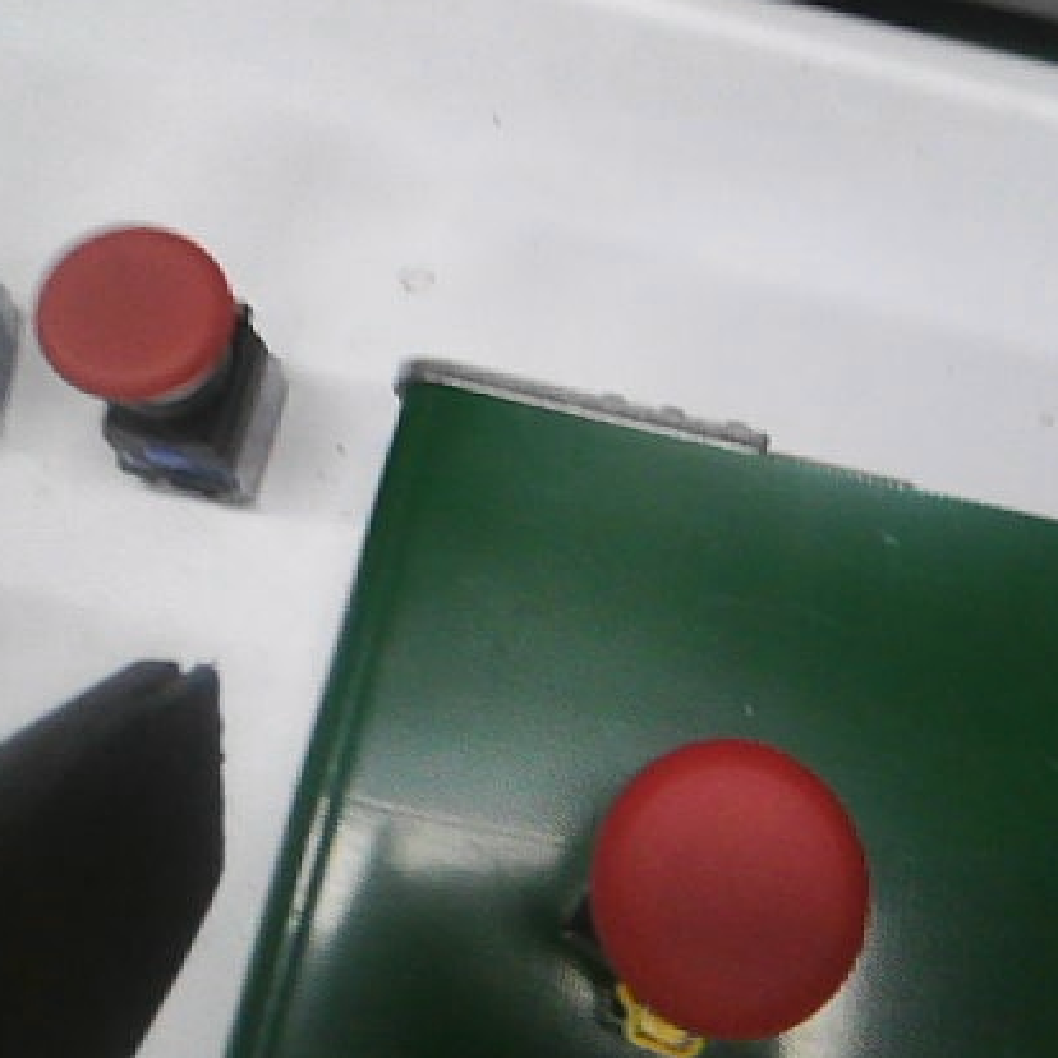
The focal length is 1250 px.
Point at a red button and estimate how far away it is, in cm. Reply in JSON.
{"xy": [732, 880], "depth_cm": 16.6}
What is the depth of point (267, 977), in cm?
22.5
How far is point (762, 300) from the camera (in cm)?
35.4
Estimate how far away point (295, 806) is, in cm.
23.7
